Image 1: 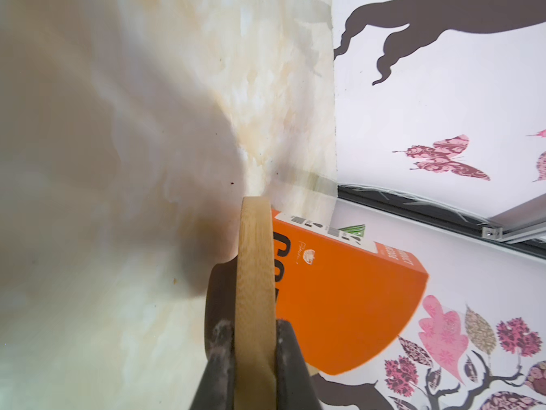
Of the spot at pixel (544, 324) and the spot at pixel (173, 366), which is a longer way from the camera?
The spot at pixel (544, 324).
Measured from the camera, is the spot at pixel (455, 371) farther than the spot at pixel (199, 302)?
Yes.
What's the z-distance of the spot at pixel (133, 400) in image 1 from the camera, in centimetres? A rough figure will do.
12 centimeters.
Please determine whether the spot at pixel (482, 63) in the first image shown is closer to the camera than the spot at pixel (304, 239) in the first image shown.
No.
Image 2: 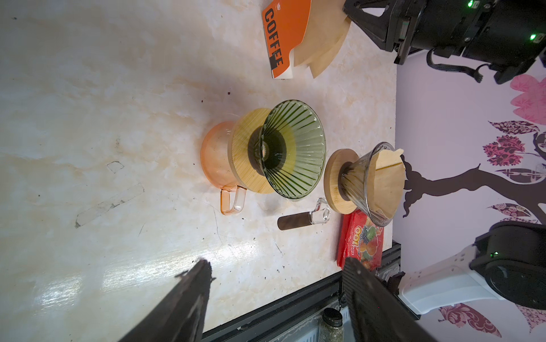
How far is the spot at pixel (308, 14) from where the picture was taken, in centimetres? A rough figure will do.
28 centimeters.
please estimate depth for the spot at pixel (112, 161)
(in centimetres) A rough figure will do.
22 centimeters.
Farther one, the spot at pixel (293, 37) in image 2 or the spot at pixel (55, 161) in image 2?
The spot at pixel (293, 37) in image 2.
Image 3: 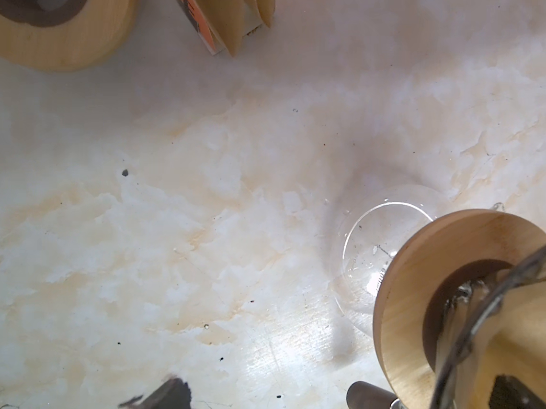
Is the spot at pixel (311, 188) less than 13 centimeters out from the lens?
No.
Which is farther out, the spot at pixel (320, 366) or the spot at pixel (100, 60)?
The spot at pixel (320, 366).
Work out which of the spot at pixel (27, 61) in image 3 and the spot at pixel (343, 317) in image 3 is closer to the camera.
The spot at pixel (27, 61) in image 3.
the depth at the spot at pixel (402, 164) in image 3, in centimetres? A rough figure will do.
24 centimeters.
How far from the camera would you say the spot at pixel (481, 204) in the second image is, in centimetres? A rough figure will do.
59 centimeters.
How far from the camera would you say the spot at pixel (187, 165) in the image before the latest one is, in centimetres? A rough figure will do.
27 centimeters.
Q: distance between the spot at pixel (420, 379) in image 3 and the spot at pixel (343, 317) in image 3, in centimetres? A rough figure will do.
13 centimeters.
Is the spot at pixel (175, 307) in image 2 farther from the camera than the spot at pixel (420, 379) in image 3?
No.
